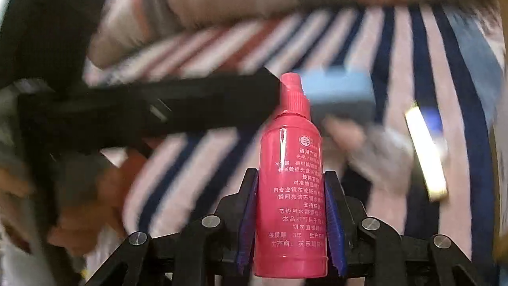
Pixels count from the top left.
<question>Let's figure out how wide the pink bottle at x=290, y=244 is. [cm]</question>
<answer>2.6 cm.</answer>
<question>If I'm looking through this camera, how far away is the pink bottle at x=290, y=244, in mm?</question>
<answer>80 mm.</answer>
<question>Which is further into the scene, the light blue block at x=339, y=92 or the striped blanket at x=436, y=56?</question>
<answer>The striped blanket.</answer>
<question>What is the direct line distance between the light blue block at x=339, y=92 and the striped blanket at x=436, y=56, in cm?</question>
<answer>24.9 cm.</answer>
